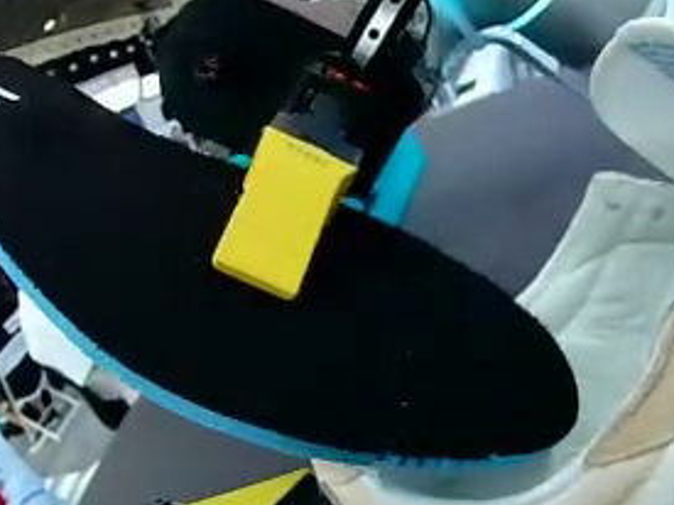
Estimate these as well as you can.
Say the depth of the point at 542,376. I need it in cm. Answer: Roughly 12.6 centimetres.
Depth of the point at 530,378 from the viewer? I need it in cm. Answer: Roughly 12.4 centimetres.
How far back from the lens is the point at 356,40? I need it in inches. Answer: Roughly 7.0 inches.
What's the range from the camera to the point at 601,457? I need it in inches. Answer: Roughly 3.7 inches.
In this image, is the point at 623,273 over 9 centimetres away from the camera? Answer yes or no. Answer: Yes.
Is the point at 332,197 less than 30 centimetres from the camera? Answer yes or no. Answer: Yes.
